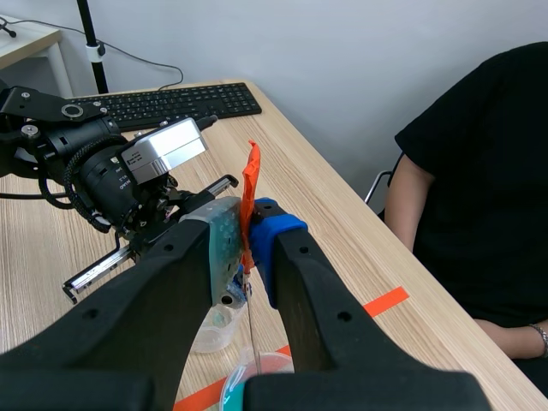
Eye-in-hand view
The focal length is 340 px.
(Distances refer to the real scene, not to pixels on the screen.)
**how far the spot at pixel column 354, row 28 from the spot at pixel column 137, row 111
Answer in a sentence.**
The 3D distance between the spot at pixel column 354, row 28 and the spot at pixel column 137, row 111 comes to 0.511 m.

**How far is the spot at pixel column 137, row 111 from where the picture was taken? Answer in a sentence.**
The range from the camera to the spot at pixel column 137, row 111 is 0.692 m.

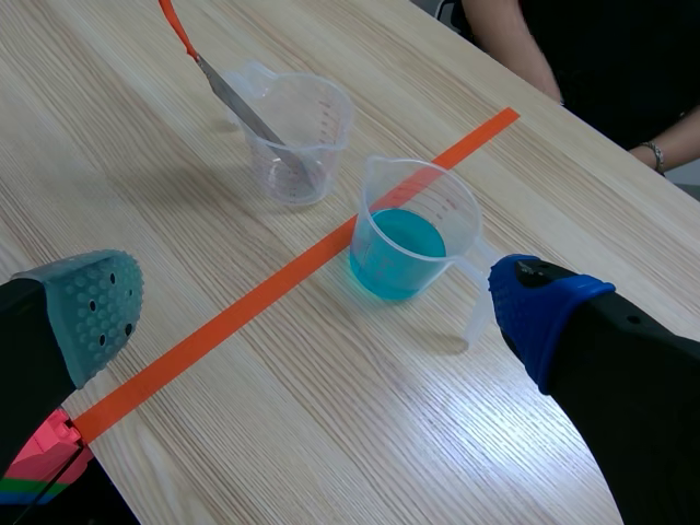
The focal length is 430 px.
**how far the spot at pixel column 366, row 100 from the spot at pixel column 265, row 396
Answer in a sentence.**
The 3D distance between the spot at pixel column 366, row 100 and the spot at pixel column 265, row 396 comes to 0.347 m.

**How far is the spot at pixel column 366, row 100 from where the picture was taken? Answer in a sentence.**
The range from the camera to the spot at pixel column 366, row 100 is 0.496 m.

